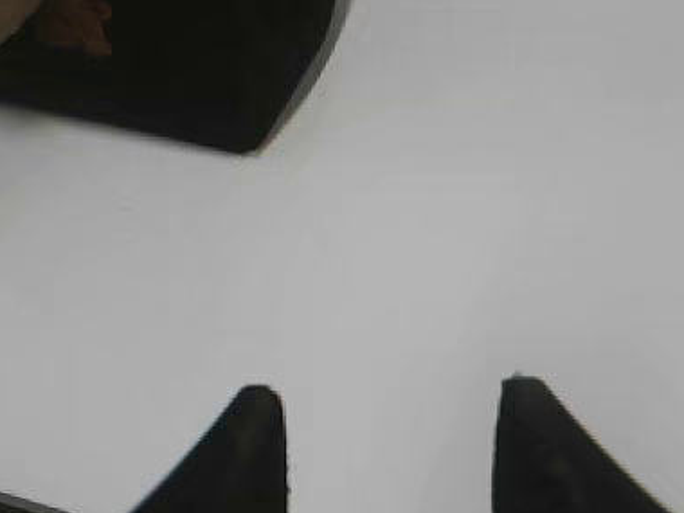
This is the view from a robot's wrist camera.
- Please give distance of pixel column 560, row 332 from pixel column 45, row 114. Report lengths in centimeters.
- 28.4 cm
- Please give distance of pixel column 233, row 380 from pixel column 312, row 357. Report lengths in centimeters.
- 3.4 cm
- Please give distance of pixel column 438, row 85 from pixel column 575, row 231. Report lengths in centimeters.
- 11.7 cm
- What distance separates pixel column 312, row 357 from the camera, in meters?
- I'd say 0.380 m.
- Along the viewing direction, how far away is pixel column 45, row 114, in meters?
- Its depth is about 0.470 m.
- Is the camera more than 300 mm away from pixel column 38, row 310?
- yes
